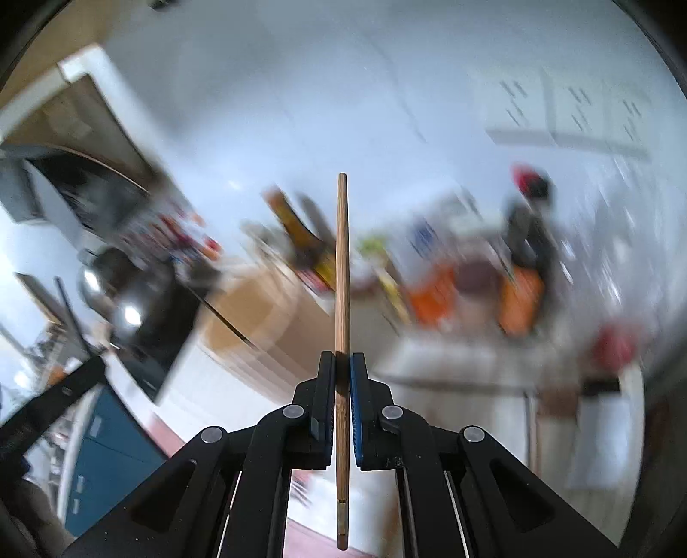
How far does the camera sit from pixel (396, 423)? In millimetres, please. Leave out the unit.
73

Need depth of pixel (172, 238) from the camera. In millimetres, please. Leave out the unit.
759

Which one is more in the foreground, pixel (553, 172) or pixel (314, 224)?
pixel (553, 172)

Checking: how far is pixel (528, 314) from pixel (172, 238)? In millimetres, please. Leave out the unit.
972

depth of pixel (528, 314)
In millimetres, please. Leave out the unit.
270

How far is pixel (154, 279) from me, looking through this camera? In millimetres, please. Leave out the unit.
643

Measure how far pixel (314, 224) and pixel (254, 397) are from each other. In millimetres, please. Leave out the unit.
351

